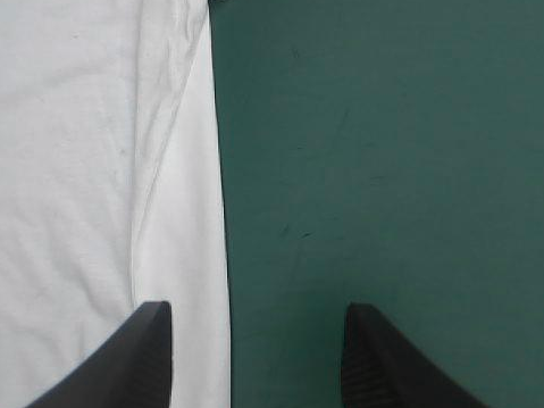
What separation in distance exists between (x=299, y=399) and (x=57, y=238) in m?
0.184

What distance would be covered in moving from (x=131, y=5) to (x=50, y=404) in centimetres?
35.7

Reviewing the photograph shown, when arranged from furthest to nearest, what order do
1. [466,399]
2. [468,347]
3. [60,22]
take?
[60,22], [468,347], [466,399]

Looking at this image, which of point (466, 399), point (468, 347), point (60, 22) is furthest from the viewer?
point (60, 22)

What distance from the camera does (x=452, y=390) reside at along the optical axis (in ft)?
0.285

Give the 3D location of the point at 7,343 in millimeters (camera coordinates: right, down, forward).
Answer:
(-169, 89, 356)

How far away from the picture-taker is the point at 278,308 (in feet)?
1.115

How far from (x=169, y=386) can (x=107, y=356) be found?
0.099 ft

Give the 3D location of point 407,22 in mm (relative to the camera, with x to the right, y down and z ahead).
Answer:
(86, -116, 362)

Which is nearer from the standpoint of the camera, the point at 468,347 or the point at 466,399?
the point at 466,399

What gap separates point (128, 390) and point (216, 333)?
259 mm

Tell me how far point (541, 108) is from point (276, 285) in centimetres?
19.0

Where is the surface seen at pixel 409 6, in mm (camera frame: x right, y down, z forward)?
(88, -127, 364)

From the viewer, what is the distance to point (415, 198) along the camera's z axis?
0.342 meters

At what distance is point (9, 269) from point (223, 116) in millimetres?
172

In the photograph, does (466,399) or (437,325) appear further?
(437,325)

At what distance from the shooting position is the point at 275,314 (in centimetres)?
33.9

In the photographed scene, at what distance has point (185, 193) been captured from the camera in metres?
0.353

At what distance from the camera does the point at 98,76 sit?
38.1 cm

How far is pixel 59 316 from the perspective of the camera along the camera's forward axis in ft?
1.163

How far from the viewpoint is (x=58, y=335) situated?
13.88 inches

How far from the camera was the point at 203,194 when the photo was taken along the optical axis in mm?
353
